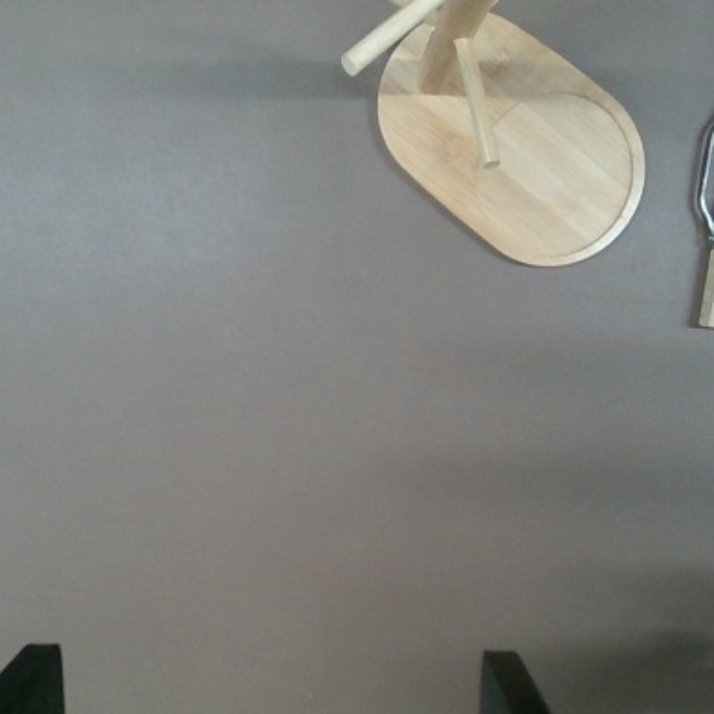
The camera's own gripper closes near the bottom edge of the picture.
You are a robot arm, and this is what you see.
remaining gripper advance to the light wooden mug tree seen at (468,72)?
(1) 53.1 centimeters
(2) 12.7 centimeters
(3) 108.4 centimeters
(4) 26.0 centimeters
4
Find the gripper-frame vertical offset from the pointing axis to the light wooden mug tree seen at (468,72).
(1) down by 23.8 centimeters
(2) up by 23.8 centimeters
2
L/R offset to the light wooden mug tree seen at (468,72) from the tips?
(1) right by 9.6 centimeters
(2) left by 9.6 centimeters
1
